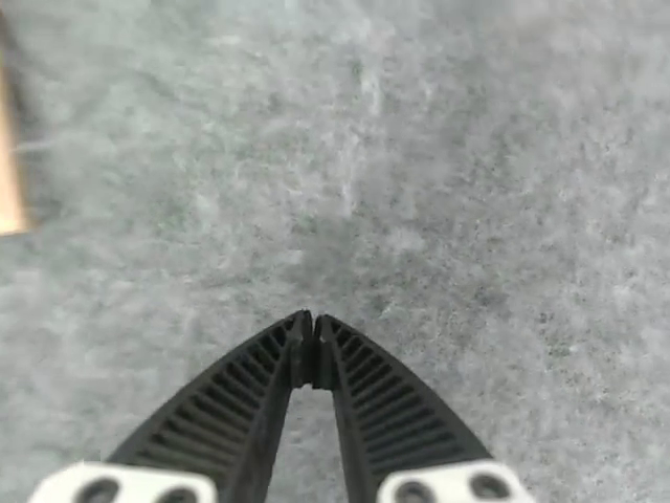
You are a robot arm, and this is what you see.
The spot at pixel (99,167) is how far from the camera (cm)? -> 13.9 centimeters.
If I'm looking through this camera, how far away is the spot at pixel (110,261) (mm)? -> 139 millimeters.
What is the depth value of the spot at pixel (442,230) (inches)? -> 6.1 inches.
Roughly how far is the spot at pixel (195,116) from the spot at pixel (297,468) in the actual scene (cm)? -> 11.2 centimeters.
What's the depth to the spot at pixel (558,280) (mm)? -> 162 millimeters.
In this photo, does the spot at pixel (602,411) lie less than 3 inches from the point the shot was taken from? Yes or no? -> No.
